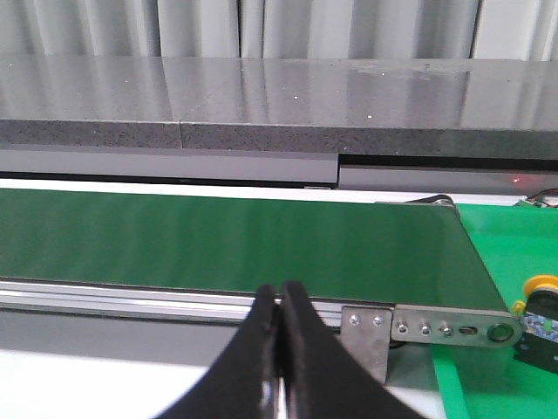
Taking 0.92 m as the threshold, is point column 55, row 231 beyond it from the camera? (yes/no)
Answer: No
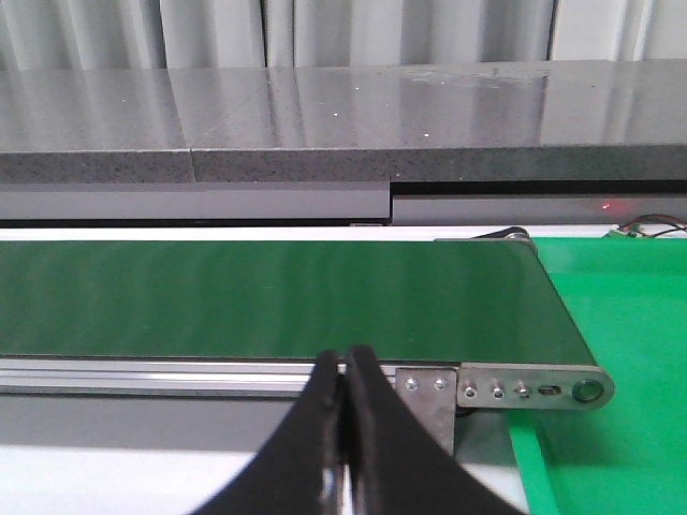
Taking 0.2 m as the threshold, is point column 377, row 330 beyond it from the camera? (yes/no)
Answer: Yes
